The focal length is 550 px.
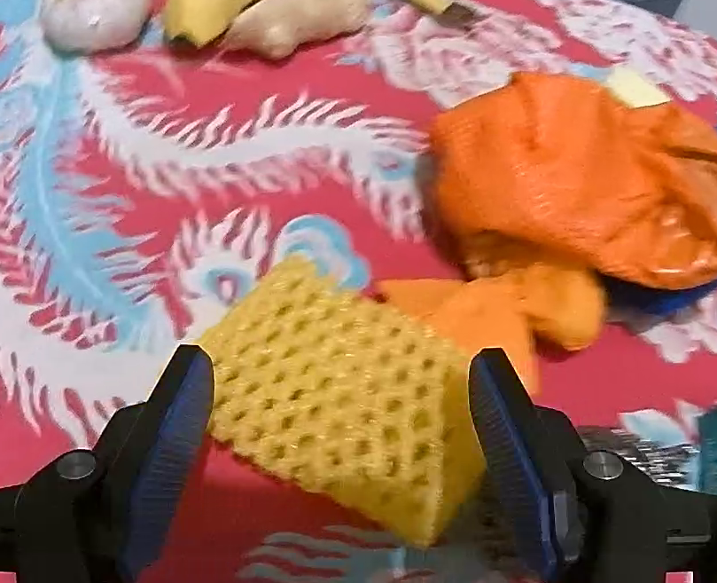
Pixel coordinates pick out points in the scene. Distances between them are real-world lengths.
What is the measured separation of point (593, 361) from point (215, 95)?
183mm

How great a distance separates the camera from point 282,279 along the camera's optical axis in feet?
0.525

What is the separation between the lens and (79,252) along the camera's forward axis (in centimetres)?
16.8

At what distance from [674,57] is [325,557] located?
1.215 feet

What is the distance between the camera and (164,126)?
7.92 inches

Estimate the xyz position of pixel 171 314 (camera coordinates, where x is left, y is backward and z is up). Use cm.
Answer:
(5.8, -16.4, -0.8)

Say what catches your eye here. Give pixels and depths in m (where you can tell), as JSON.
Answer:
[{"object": "red floral table", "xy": [3, 230], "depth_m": 0.165}, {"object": "orange plastic bag", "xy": [588, 177], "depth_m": 0.166}, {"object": "yellow foam net", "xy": [348, 406]}]

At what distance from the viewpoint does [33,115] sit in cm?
19.2

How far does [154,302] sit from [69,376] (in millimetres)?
37

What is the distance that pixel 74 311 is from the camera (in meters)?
0.157

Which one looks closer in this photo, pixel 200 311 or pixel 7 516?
pixel 7 516

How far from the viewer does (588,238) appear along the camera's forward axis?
16.0 cm

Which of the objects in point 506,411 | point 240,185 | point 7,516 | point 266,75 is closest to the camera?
point 7,516

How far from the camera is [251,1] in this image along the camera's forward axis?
231 mm

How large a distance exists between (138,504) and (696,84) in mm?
384

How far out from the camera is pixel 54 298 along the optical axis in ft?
0.519

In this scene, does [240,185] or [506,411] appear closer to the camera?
[506,411]

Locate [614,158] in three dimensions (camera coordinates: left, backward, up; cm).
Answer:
(-8.8, -16.8, 4.3)
